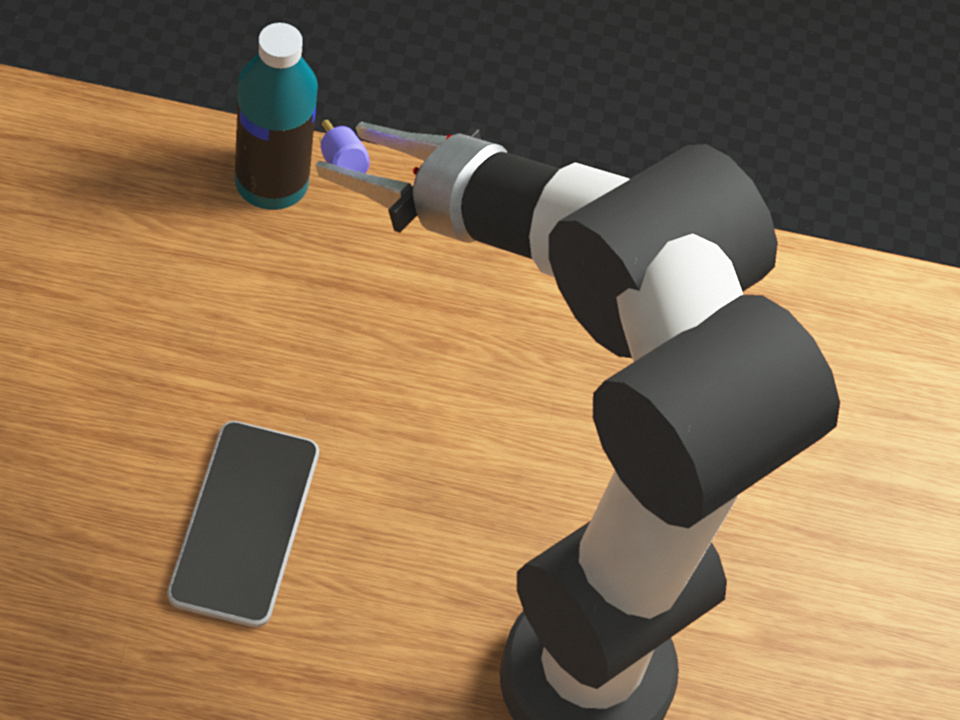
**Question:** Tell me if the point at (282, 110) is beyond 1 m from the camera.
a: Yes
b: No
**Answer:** a

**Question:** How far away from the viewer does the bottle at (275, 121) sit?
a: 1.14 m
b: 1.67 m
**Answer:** b

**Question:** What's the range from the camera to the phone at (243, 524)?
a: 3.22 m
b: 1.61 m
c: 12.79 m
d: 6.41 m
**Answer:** b

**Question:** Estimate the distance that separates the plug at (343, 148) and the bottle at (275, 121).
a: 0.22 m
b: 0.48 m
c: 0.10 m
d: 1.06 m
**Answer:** a

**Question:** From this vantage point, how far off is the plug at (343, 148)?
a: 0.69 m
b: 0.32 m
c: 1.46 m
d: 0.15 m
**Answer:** c

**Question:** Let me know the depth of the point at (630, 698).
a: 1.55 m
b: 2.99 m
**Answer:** a

